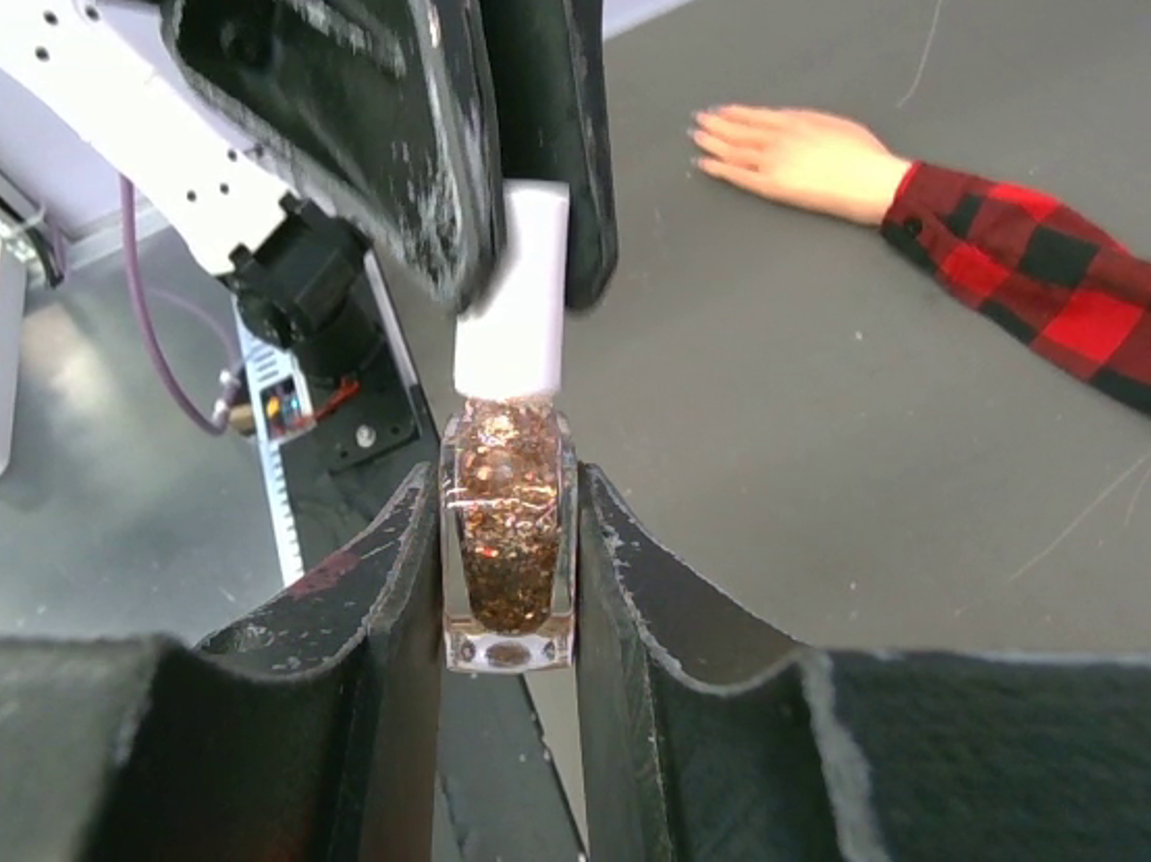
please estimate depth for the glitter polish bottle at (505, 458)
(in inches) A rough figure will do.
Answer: 5 inches
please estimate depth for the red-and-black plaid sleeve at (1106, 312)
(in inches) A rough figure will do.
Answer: 19 inches
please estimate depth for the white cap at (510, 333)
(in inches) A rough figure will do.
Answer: 5 inches
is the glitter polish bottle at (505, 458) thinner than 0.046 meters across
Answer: yes
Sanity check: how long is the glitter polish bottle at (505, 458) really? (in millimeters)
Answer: 79 millimeters
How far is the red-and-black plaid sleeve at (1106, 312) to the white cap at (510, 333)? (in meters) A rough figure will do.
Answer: 0.49 meters
